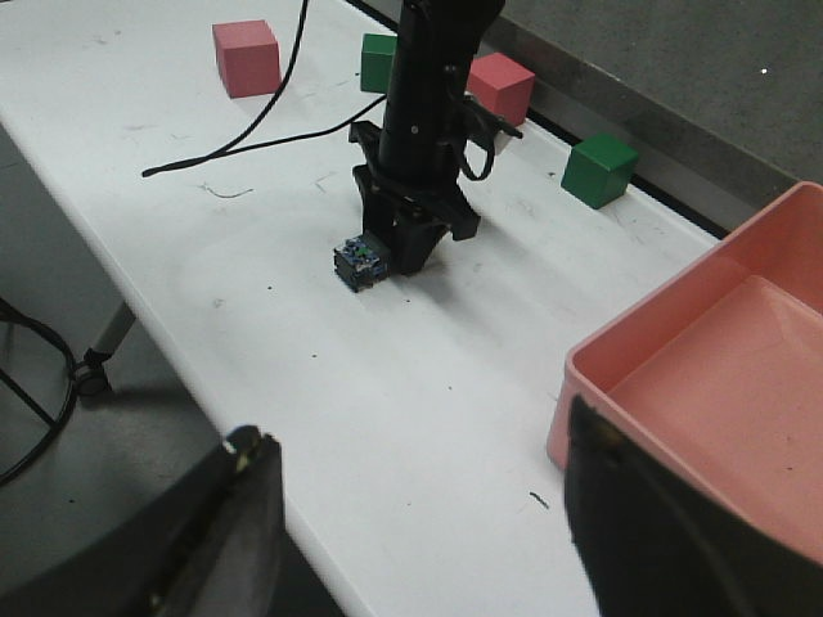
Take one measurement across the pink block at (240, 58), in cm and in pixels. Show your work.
Actual span ≈ 6.5 cm
Endpoints: (218, 62), (277, 54)
Span in pixels = √((277 - 218)² + (62 - 54)²) = 60 px
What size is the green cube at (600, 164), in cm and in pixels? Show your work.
Actual span ≈ 6.8 cm
Endpoints: (582, 201), (614, 138)
Span in pixels = √((614 - 582)² + (201 - 138)²) = 71 px
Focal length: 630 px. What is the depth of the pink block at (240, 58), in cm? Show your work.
Distance from the camera = focal length × actual span / span in pixels = 630 × 6.5 / 60 = 68.2 cm
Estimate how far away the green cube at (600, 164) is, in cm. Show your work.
Distance from the camera = focal length × actual span / span in pixels = 630 × 6.8 / 71 = 60.3 cm
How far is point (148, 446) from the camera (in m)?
1.214
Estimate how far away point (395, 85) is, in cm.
44.9
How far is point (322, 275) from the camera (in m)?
0.546
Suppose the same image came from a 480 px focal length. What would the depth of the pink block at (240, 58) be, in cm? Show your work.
Distance from the camera = focal length × actual span / span in pixels = 480 × 6.5 / 60 = 52.0 cm
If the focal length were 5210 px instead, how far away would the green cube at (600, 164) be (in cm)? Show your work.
Distance from the camera = focal length × actual span / span in pixels = 5210 × 6.8 / 71 = 499.0 cm
